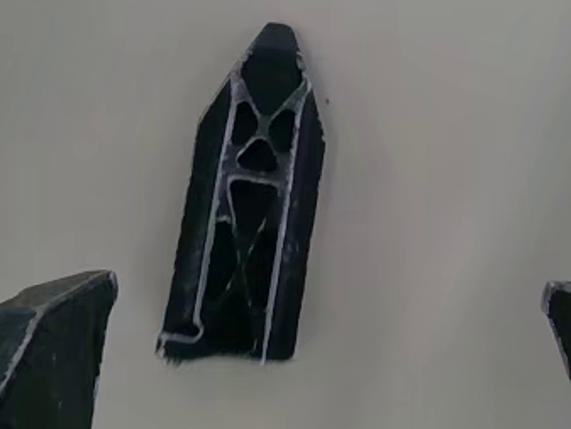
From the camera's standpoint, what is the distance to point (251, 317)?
136 mm

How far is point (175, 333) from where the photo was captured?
0.139m

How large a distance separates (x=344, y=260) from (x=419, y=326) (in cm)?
2.2

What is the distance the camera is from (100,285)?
0.099 metres

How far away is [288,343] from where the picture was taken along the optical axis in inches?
5.51

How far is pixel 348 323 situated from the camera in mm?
152

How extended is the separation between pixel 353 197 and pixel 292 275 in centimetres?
2.7

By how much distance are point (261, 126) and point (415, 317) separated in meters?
0.055

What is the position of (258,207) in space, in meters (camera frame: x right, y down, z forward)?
(-0.005, -0.001, 0.140)

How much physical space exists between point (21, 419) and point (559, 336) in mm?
75

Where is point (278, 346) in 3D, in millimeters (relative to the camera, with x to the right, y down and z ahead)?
(-1, 27, 137)

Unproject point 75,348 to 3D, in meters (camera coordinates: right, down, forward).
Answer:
(-0.026, 0.017, 0.083)

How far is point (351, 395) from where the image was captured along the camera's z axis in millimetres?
149

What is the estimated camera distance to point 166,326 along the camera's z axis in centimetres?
14.1

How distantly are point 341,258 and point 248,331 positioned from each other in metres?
0.030

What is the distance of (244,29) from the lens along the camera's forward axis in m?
0.162

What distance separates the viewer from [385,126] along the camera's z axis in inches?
6.14

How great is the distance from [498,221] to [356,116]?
1.60 inches
